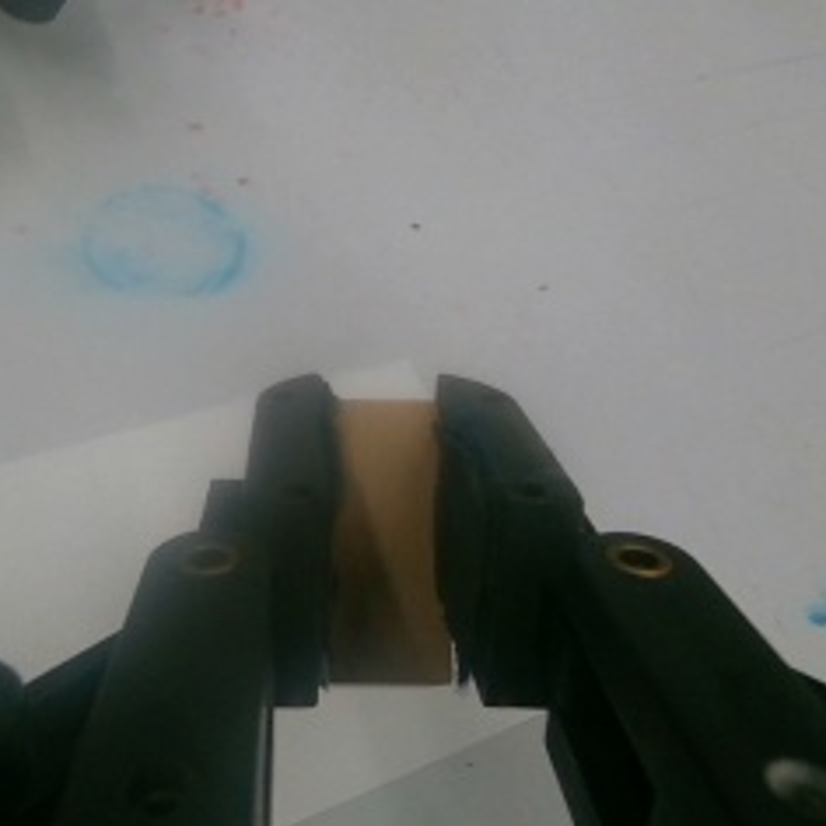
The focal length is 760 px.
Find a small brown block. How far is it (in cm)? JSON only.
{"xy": [383, 533], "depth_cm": 9.6}
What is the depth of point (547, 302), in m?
0.236
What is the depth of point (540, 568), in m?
0.079
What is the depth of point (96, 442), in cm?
19.2
